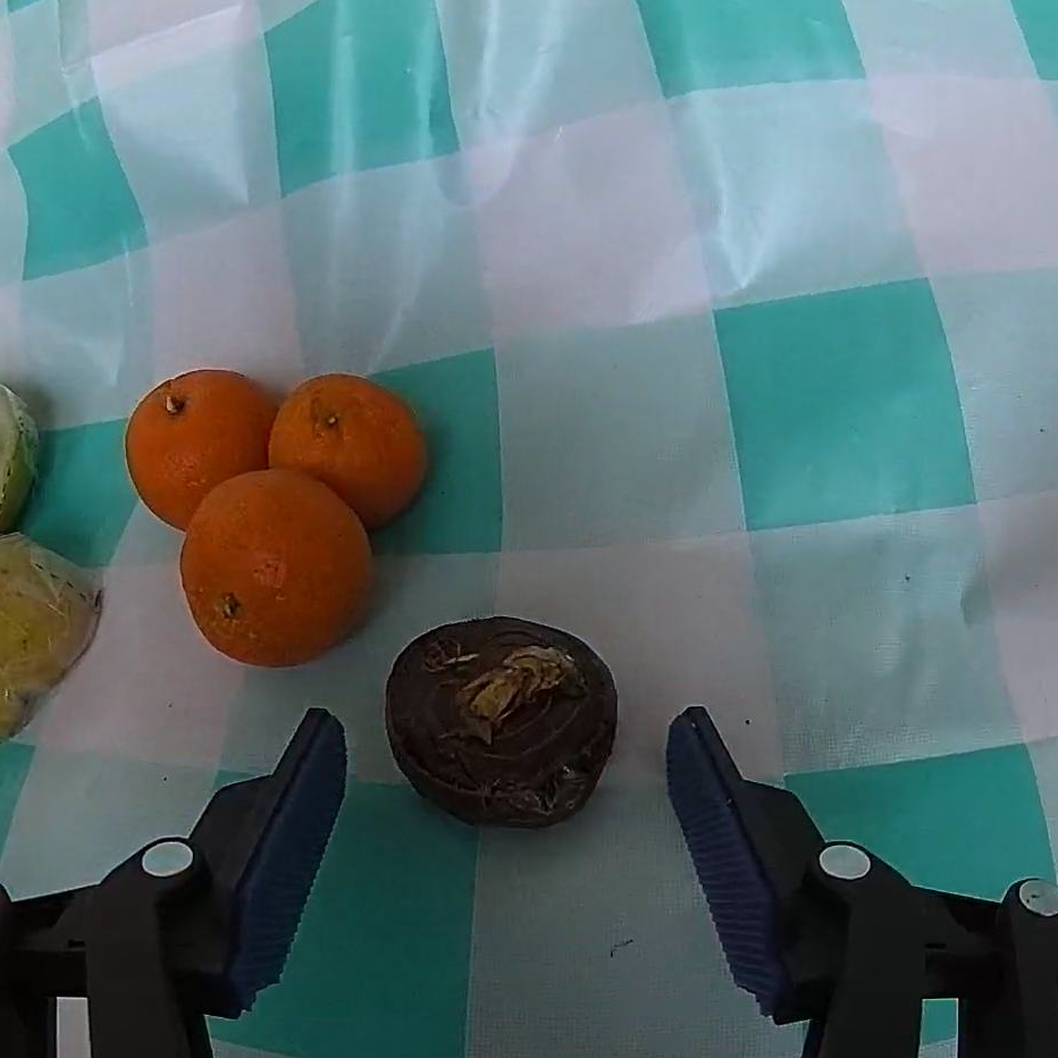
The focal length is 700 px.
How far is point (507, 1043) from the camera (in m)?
0.096
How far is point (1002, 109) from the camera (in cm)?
12.3
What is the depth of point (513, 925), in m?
0.110
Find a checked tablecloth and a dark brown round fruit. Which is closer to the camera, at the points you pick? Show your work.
Checked tablecloth: at (844, 254), depth ≈ 14.7 cm
Dark brown round fruit: at (503, 737), depth ≈ 11.2 cm
Compare the depths: 11.2 < 14.7
Closer to the camera: dark brown round fruit
